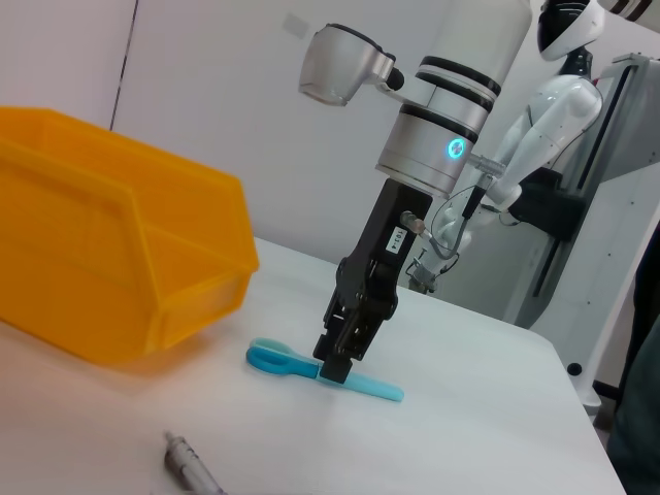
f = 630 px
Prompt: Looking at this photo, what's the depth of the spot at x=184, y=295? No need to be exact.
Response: 38 cm

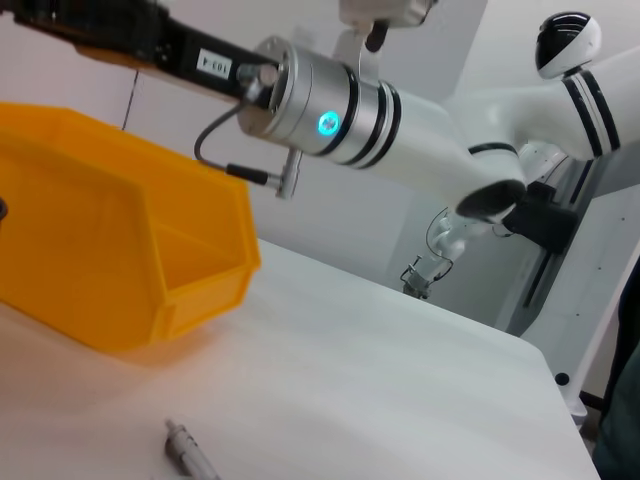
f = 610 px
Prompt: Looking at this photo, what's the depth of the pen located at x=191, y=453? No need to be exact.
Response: 32 cm

